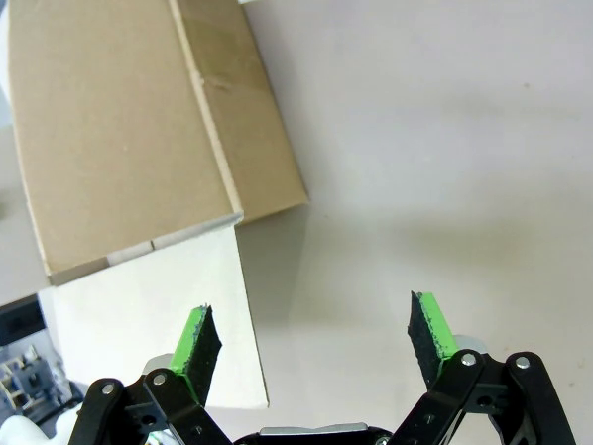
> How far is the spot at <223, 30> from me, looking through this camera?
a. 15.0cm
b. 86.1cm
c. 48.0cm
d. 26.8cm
d. 26.8cm
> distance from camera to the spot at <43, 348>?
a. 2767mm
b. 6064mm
a. 2767mm
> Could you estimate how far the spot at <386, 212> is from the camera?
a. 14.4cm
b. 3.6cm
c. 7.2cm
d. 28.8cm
d. 28.8cm
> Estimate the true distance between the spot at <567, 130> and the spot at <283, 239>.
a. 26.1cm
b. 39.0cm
a. 26.1cm
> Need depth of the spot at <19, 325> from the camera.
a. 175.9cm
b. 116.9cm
a. 175.9cm
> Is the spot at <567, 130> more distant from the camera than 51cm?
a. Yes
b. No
b. No
